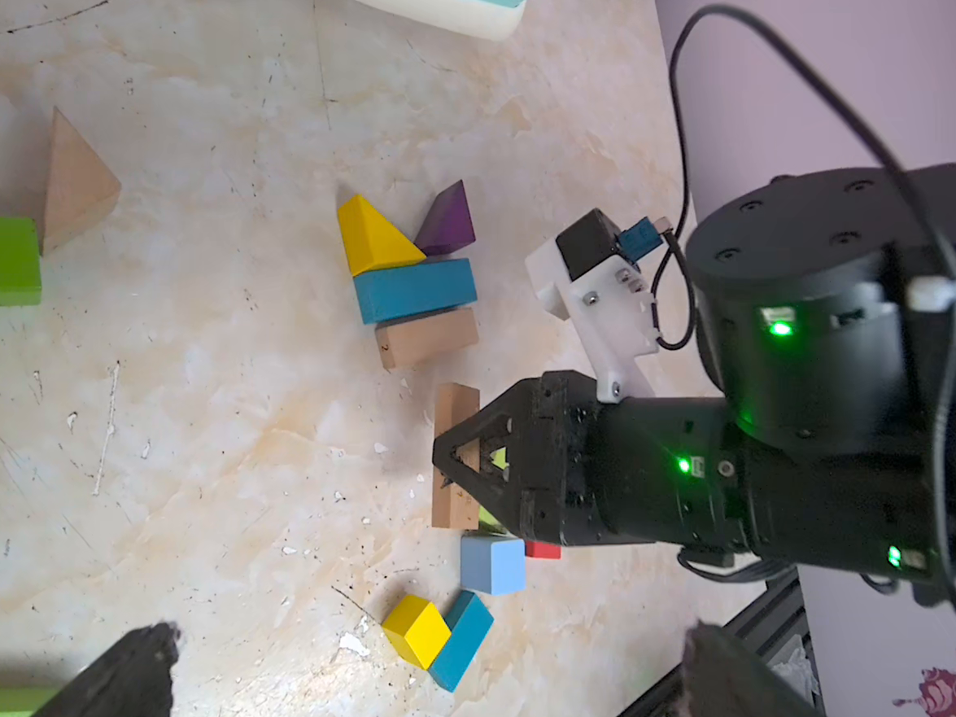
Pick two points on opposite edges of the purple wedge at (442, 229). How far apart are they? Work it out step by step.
Real size ≈ 4.3 cm
Opposite edges: (435, 197), (448, 254)
Size in the image = sqrt((448 - 435)^2 + (254 - 197)^2) = 58 px
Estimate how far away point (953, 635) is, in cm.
55.2
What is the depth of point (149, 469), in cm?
26.4
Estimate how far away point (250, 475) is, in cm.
29.1
